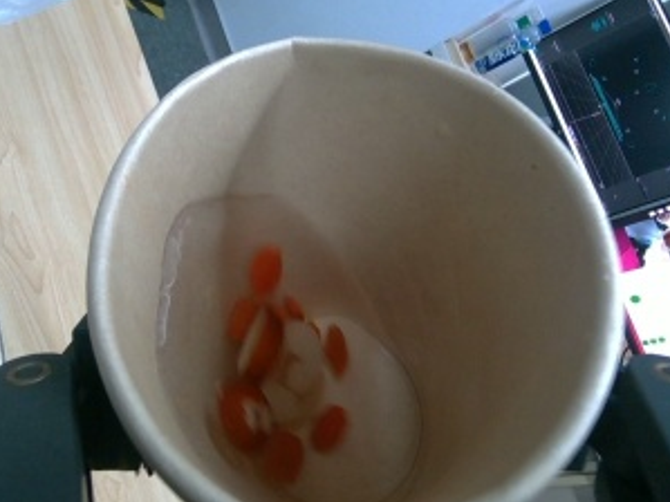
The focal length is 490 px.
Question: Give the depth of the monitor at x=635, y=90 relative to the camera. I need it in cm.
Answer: 156.1 cm

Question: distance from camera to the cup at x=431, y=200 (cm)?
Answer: 11.7 cm

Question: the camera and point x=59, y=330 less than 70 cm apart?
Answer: Yep

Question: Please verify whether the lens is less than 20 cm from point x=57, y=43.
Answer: Nope

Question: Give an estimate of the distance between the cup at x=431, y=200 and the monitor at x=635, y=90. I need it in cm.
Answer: 175.0 cm

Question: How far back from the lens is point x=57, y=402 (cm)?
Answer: 5.9 cm

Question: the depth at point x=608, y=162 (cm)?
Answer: 161.1 cm

